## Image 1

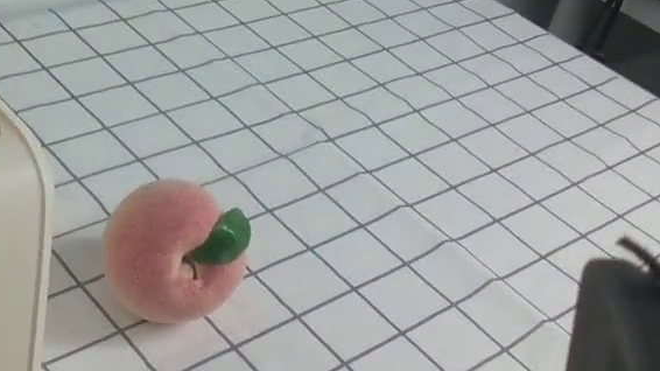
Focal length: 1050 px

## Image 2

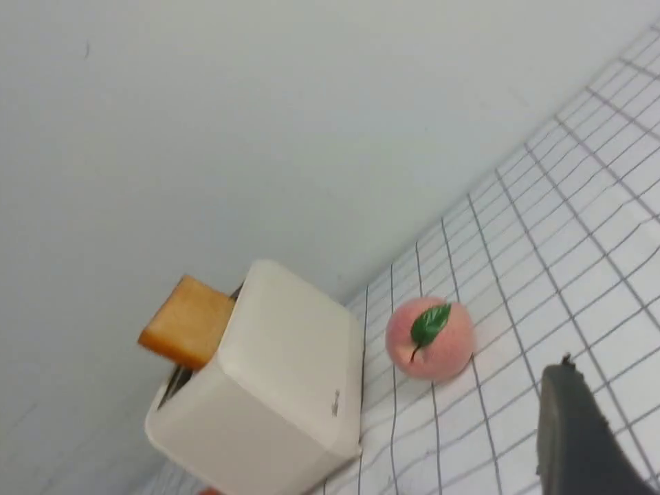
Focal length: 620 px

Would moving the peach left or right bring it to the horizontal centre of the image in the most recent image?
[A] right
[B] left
B

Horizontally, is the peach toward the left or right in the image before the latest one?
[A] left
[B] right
A

